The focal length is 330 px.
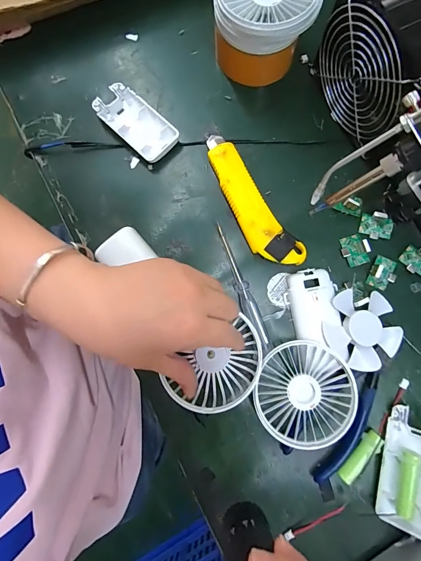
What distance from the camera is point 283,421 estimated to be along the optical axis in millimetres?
306

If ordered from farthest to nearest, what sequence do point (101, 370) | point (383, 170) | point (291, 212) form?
point (101, 370), point (291, 212), point (383, 170)

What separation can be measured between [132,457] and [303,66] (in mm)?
488

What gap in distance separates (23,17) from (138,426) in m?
0.48

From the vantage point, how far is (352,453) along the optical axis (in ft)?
1.00

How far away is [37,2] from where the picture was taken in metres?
0.32

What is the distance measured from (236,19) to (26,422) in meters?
0.35

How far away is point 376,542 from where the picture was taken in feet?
1.01

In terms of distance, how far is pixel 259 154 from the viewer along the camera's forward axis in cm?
34.0

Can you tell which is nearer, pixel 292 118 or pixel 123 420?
pixel 292 118

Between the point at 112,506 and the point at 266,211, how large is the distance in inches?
14.04

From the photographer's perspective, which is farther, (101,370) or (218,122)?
(101,370)

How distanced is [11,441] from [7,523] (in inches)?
1.71

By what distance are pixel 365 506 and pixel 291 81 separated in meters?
0.42

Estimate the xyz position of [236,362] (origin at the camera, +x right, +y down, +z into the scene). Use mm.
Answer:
(26, 74, 318)

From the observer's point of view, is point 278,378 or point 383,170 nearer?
point 383,170

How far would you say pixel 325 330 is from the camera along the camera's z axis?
0.30 meters

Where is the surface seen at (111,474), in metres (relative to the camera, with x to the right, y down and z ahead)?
(-0.106, 0.207, 0.392)

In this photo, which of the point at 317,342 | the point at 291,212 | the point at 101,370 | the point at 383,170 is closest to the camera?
the point at 383,170

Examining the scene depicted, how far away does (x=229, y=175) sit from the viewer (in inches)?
12.60

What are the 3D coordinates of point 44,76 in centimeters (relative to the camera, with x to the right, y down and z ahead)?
(-18.5, -22.9, 35.8)

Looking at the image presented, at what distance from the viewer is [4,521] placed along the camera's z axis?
219mm

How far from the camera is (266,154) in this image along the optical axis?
34.0cm
